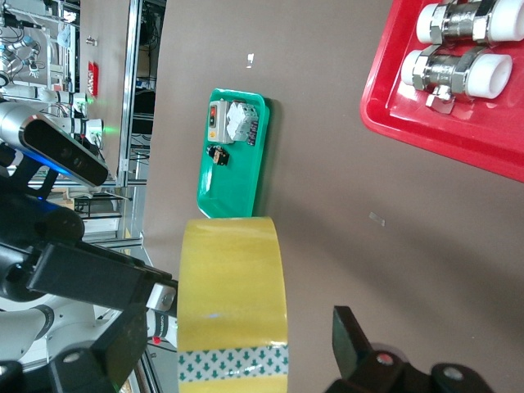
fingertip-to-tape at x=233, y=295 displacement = 4 mm to the left, then 11 mm up, then 3 mm back
